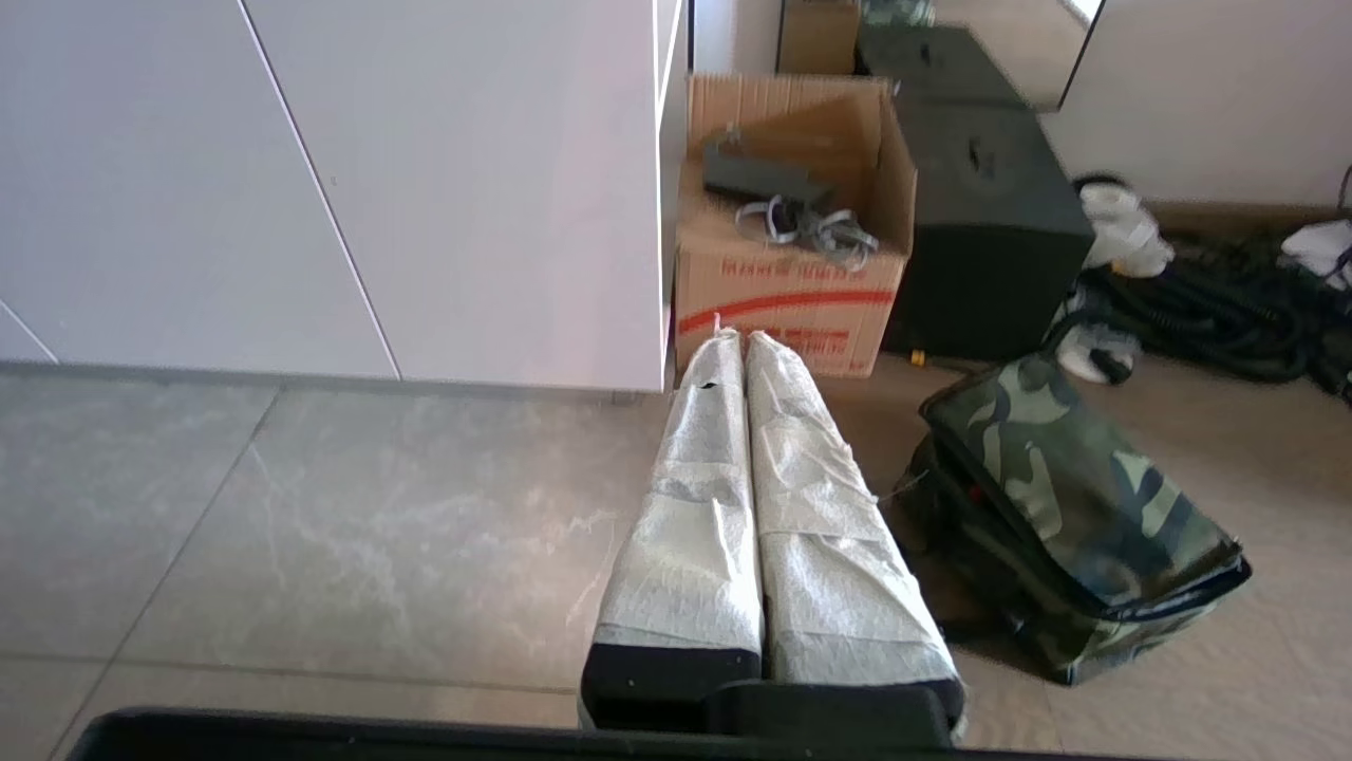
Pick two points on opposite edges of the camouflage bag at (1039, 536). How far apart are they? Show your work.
Real span: about 23.3 cm
Opposite edges: (980, 596), (1130, 446)
Span in the image = sqrt((1130 - 980)^2 + (596 - 446)^2) = 212 px
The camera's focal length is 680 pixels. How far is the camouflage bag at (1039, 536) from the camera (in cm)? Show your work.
Distance from the camera = focal length * real span / span in the image = 680 * 23.3 / 212 = 74.7 cm
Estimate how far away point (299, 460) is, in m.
0.946
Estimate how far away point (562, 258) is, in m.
0.738
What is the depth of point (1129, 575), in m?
0.670
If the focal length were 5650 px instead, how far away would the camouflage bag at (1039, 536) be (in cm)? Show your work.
Distance from the camera = focal length * real span / span in the image = 5650 * 23.3 / 212 = 621.0 cm
